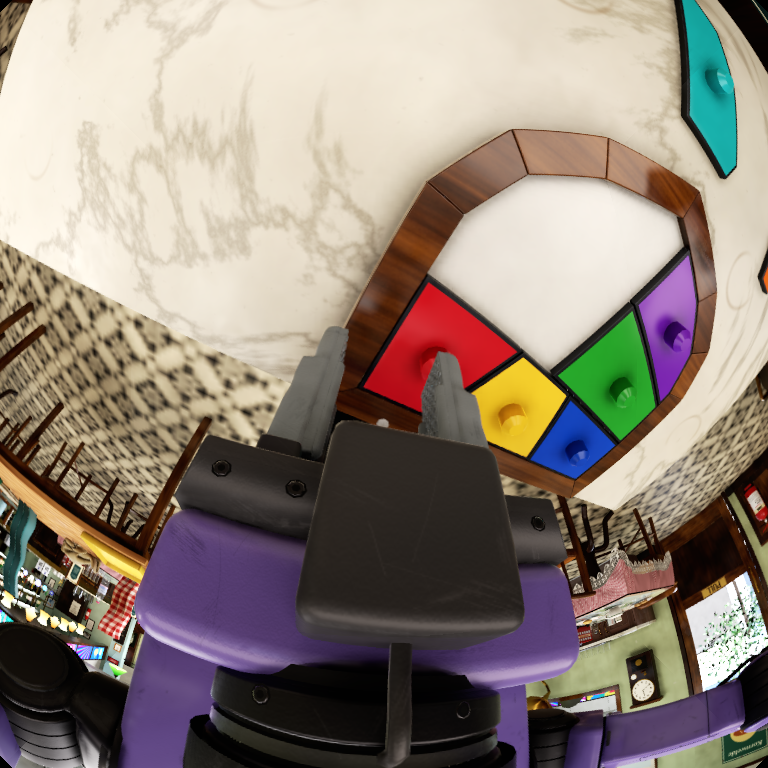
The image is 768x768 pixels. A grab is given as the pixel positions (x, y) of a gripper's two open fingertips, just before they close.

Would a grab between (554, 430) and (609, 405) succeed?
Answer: No

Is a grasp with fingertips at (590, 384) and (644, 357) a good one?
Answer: No

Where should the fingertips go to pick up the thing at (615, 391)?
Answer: [[593, 402], [645, 375]]

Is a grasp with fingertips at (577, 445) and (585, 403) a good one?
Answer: No

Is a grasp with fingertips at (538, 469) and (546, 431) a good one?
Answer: No

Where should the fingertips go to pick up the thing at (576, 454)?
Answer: [[564, 470], [585, 425]]

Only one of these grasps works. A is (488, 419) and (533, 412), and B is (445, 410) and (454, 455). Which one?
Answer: A

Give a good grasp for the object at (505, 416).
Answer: [[486, 424], [536, 404]]

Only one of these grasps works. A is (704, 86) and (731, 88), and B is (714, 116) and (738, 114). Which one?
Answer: A

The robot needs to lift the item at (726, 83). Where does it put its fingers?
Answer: [[704, 61], [725, 102]]

